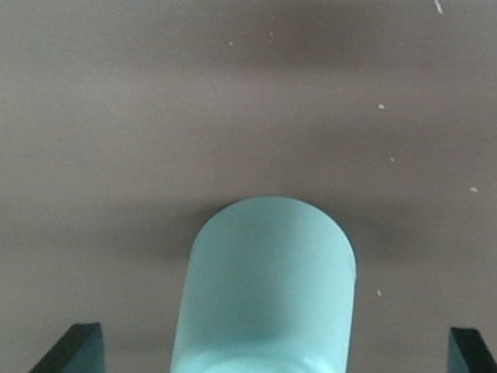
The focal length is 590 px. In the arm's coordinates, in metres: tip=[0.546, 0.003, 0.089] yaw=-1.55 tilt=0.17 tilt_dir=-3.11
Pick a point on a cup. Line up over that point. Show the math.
Cup: pixel (265, 346)
Spot straight below the gripper: (289, 249)
Error right in the image: about -0.006 m
Error up in the image: about -0.009 m
Image right, in the arm's axes = (cos(yaw), sin(yaw)) = (cos(-1.55), sin(-1.55)) = (0.021, -1.000)
Image up, in the arm's axes = (-sin(yaw), cos(yaw)) = (1.000, 0.021)
Move = error right * image right + error up * image up = -0.006 * (0.021, -1.000) + (-0.009) * (1.000, 0.021) = (-0.009, 0.006) m
Target = tip + move = (0.546, 0.003) + (-0.009, 0.006) = (0.537, 0.009) m
Length of the move = sqrt((-0.009)^2 + 0.006^2) = 0.011 m
Already lined up (within 0.02 m)? 0.011 < 0.02, so yes
